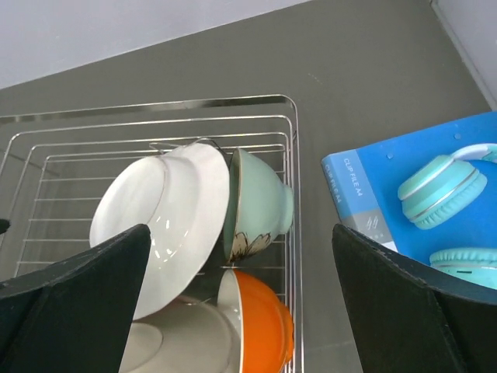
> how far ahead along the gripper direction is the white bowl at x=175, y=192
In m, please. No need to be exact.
Approximately 0.10 m
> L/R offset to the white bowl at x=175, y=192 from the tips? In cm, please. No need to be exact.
Left by 7 cm
